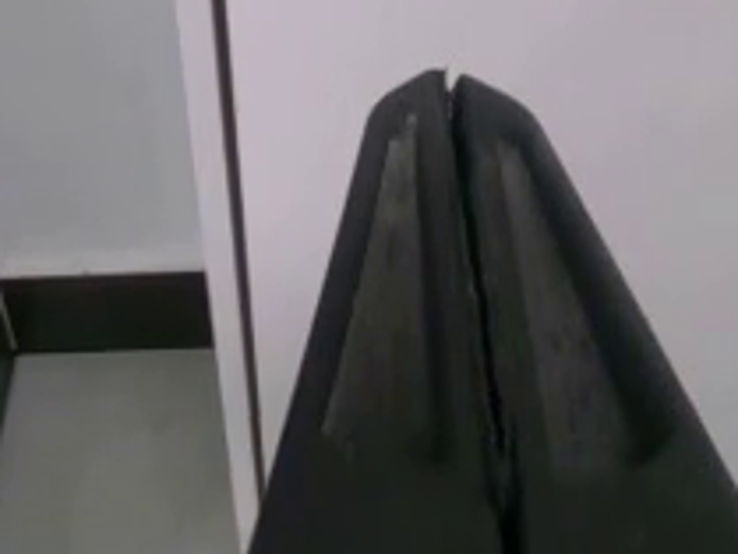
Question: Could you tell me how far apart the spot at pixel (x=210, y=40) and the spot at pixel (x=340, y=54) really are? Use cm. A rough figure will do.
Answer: approx 3 cm

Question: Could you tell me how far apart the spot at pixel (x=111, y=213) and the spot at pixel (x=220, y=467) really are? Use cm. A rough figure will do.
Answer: approx 17 cm

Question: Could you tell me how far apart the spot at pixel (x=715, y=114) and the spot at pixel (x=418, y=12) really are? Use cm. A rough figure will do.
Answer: approx 9 cm

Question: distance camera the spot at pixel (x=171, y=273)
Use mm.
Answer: Maybe 720 mm.

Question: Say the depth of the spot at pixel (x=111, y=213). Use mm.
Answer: 684 mm or so.

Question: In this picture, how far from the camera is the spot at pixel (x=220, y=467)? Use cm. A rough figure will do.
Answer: Its depth is about 71 cm.

